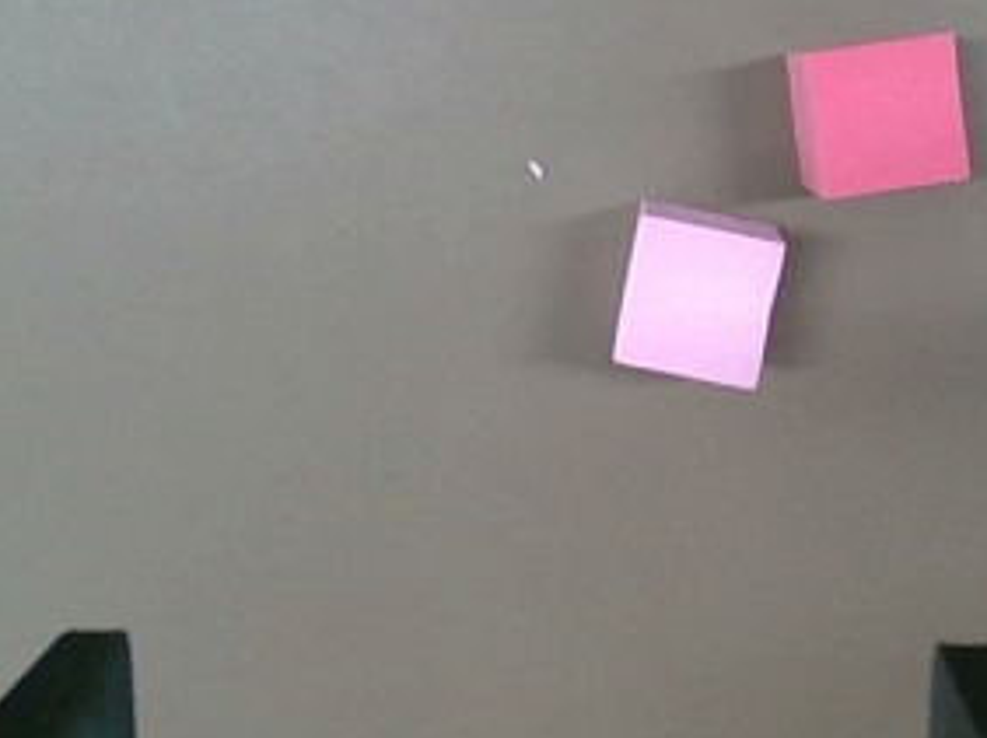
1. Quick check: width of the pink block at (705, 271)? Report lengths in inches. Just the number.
2.3
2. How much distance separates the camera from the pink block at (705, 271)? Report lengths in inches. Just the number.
21.8
